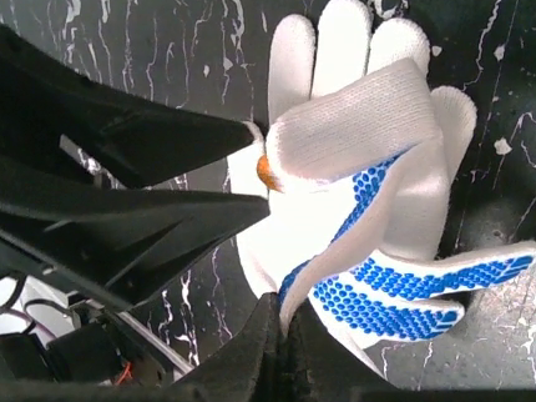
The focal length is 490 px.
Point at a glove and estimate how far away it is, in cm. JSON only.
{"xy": [364, 145], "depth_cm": 17.4}
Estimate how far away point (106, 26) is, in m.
0.368
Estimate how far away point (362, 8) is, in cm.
21.7
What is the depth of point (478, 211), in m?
0.212
